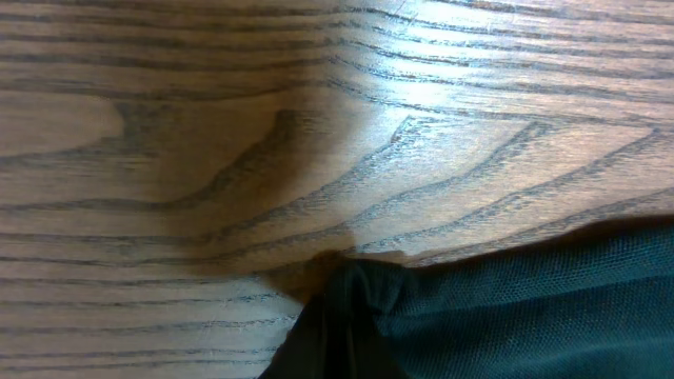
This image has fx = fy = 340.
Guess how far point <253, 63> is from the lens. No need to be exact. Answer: Looks like 8 cm.
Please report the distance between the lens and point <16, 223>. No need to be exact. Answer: Close to 8 cm.
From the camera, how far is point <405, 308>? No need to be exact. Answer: About 10 cm.
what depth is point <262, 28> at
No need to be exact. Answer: Roughly 7 cm from the viewpoint.
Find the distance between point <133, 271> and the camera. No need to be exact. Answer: Close to 9 cm.
